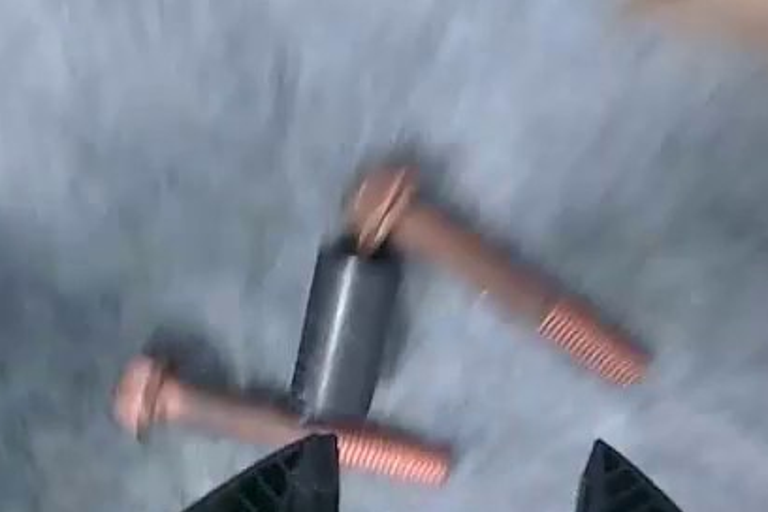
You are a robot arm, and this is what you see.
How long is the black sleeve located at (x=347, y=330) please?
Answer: 1.4 inches
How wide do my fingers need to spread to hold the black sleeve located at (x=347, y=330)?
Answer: 0.7 inches
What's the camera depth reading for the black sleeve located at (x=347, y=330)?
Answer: 6.7 inches
